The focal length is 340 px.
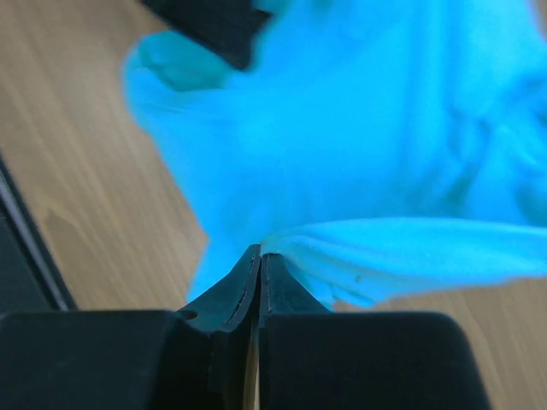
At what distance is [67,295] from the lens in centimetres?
28.3

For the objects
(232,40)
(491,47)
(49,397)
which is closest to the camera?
(49,397)

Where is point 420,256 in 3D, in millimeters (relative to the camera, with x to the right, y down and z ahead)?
(110, 37, 254)

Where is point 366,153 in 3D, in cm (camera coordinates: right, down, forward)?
(7.2, -4.3, 26.8)

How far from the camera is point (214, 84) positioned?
0.824ft

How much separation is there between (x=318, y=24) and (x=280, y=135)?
85 mm

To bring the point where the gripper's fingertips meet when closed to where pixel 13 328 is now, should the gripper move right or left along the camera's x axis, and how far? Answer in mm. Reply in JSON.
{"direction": "left", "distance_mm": 21}

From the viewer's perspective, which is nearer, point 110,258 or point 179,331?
point 179,331

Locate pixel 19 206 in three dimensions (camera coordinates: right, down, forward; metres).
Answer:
(-0.208, -0.001, 0.271)

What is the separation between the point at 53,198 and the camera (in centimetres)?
27.1

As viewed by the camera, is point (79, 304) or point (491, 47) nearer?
point (491, 47)

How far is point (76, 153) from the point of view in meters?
0.27

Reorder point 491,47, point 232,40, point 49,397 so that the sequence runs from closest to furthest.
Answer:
1. point 49,397
2. point 232,40
3. point 491,47

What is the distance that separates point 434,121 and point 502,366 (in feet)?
0.76

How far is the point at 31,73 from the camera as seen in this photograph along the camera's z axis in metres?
0.26

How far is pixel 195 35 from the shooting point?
203 millimetres

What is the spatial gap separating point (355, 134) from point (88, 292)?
256 millimetres

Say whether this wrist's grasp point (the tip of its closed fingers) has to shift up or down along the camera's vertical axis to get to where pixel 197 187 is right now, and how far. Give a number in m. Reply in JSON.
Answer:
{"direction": "up", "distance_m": 0.035}

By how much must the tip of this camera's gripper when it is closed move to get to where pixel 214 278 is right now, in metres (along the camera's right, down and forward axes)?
(-0.046, 0.040, 0.133)

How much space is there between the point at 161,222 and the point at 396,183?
0.635 feet

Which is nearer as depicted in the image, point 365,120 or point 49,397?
point 49,397

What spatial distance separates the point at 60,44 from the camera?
0.836 ft

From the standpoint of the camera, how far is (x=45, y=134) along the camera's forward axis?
0.26 m

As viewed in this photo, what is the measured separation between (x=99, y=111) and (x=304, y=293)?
246 millimetres

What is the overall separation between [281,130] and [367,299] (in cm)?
15.5

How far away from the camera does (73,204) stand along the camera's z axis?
272mm

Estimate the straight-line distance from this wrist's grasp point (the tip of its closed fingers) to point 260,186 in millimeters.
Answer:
124
